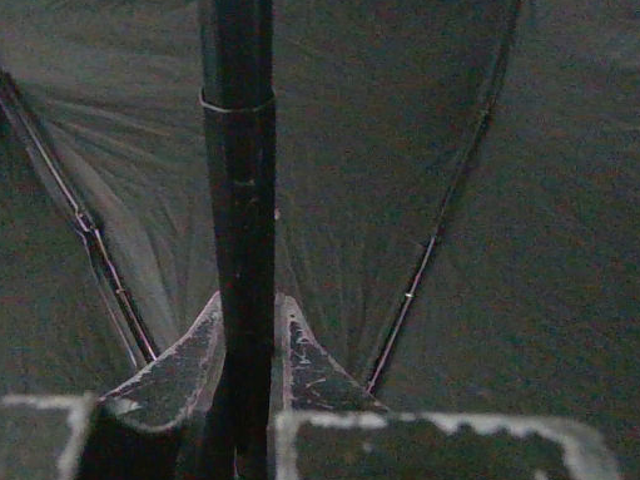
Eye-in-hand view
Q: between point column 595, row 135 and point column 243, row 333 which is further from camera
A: point column 595, row 135
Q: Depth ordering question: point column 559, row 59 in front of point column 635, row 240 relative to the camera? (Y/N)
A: N
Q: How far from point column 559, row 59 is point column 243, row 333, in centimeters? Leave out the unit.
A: 41.6
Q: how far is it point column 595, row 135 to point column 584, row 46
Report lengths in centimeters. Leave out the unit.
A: 8.4
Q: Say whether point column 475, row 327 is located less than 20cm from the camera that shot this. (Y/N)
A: N
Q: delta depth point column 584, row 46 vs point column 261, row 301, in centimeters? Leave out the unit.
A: 33.0
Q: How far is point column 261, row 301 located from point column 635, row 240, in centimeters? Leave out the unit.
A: 31.9
